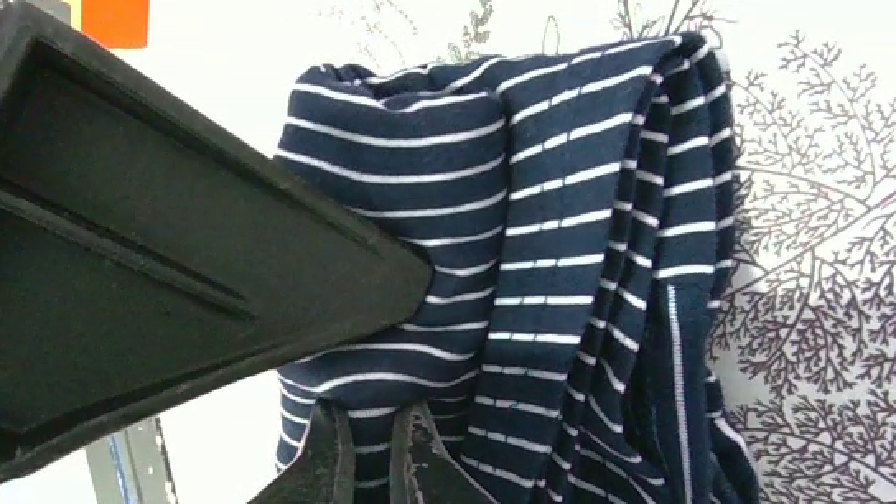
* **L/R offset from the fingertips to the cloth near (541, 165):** right: 29 mm
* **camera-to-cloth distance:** 125 mm
